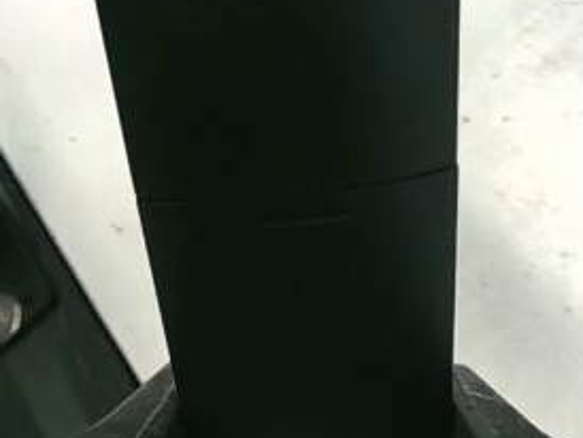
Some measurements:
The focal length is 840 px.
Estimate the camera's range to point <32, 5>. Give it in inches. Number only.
21.7

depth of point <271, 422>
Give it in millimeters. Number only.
116

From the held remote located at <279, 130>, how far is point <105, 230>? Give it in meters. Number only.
0.401

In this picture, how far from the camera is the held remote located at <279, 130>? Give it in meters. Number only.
0.098

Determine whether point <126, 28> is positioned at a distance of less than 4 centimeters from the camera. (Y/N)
N

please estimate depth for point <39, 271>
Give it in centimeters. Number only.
48.8

